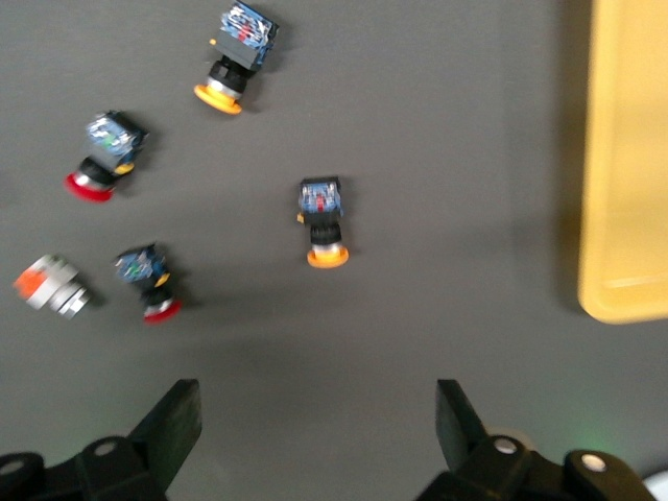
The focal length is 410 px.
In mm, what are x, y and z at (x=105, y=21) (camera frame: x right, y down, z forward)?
(-188, -188, 325)

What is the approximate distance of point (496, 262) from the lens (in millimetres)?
398

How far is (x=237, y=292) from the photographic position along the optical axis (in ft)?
1.41

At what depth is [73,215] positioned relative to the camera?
399mm

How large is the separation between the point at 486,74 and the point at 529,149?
2.97 inches

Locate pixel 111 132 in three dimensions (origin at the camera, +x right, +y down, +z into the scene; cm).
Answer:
(-18.8, -10.0, 33.4)

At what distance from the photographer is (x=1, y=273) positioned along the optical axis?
432 millimetres

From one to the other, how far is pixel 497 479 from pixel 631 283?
1.309 feet

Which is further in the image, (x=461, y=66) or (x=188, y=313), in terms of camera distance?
(x=188, y=313)

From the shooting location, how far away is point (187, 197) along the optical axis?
0.39 meters

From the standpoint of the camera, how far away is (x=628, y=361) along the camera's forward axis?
0.44m

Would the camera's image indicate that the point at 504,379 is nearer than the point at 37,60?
No

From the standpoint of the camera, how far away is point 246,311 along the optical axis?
1.440 feet

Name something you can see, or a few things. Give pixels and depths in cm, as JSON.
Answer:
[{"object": "yellow buttons", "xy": [237, 53], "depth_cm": 30.7}]

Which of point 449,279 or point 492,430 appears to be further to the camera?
point 492,430

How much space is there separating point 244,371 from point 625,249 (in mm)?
421

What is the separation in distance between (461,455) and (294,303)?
0.33m

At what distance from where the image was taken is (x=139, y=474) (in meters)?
0.09
